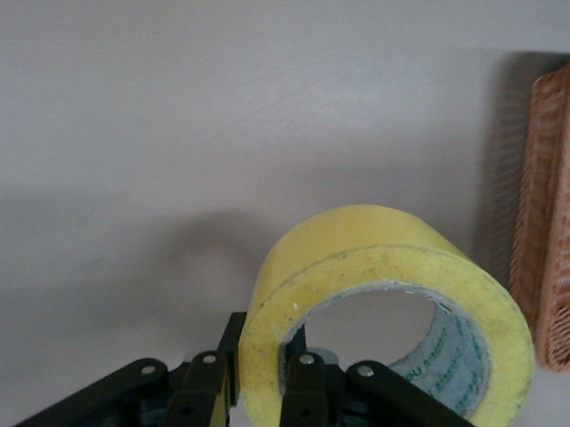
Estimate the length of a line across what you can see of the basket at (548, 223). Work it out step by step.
Real size ≈ 28.7 cm
Edge pixels: (539, 77), (539, 362)
Apparent size = 362 - 77 = 285 px
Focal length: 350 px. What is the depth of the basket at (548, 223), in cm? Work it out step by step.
Depth = focal length · real size / apparent size = 350 · 28.7 / 285 = 35.2 cm
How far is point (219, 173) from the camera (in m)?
0.278
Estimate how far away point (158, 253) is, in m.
0.275
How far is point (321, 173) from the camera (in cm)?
30.5
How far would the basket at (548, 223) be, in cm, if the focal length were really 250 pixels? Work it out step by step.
Depth = focal length · real size / apparent size = 250 · 28.7 / 285 = 25.2 cm
